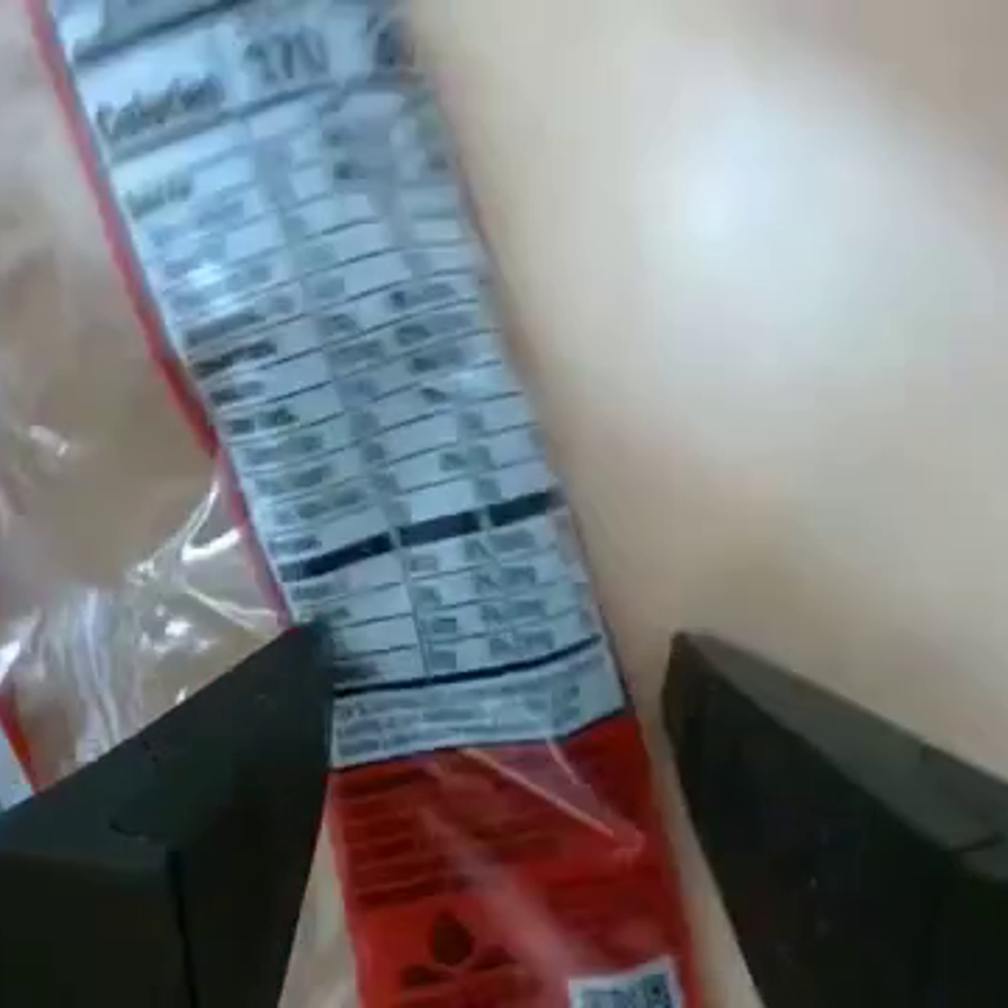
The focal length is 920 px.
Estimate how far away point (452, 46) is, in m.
0.12
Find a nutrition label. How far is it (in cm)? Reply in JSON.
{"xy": [259, 110], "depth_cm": 10.7}
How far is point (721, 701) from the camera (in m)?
0.09
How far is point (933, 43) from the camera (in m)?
0.10
